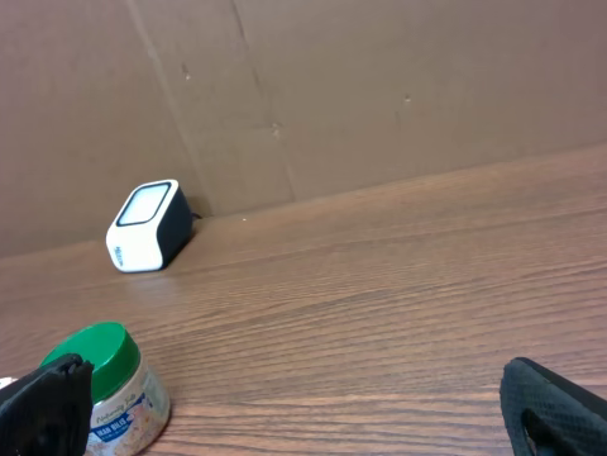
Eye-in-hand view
How far away from the viewer does the spot at pixel (x=111, y=142) sit? Use a full sentence. -> Relative to the camera, the spot at pixel (x=111, y=142) sits at a depth of 668 mm.
Which of the spot at pixel (x=183, y=89) and the spot at pixel (x=555, y=264) is at the front, depth-wise? Use a full sentence. -> Looking at the spot at pixel (x=183, y=89) and the spot at pixel (x=555, y=264), the camera sits closer to the spot at pixel (x=555, y=264).
Estimate the distance from the camera to the spot at pixel (x=406, y=53). Tell me briefly. -> The spot at pixel (x=406, y=53) sits 525 mm from the camera.
The spot at pixel (x=445, y=207) from the spot at pixel (x=602, y=188), distance? Use a full sentence. -> The real-world distance between the spot at pixel (x=445, y=207) and the spot at pixel (x=602, y=188) is approximately 166 mm.
Order the spot at pixel (x=445, y=207) and the spot at pixel (x=278, y=393) by distance to the camera: which is closest? Use a full sentence. -> Checking the spot at pixel (x=445, y=207) against the spot at pixel (x=278, y=393), the one with less depth is the spot at pixel (x=278, y=393).
How far are the spot at pixel (x=183, y=89) and the spot at pixel (x=406, y=53) from each other? Use a full sentence. -> A straight line from the spot at pixel (x=183, y=89) to the spot at pixel (x=406, y=53) would be 317 mm long.
